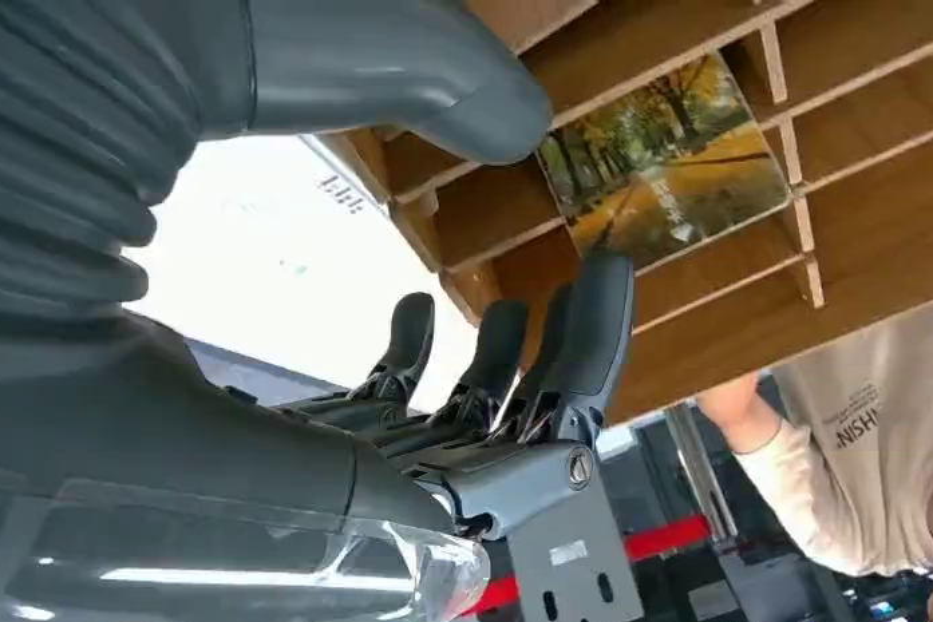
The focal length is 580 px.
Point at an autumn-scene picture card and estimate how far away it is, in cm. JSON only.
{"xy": [667, 161], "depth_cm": 15.5}
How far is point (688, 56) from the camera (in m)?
0.138
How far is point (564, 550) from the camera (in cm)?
106.7
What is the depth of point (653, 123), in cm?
15.6
